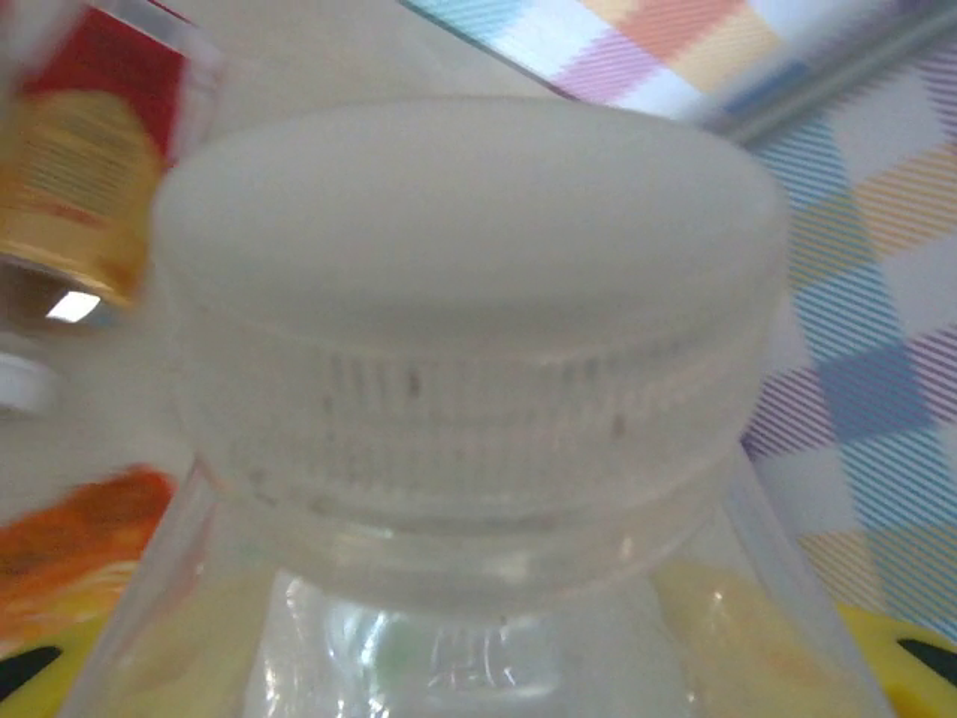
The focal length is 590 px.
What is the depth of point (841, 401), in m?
0.62
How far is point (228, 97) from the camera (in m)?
0.34
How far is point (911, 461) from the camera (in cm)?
56.7
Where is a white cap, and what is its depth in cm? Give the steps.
Pixel: (27, 392)
Opposite edges: (27, 359), (27, 413)
Apparent size = 413 - 359 = 54 px
Physical size: about 1.9 cm
Distance = focal length * physical size / apparent size = 590 * 1.9 / 54 = 20.8 cm
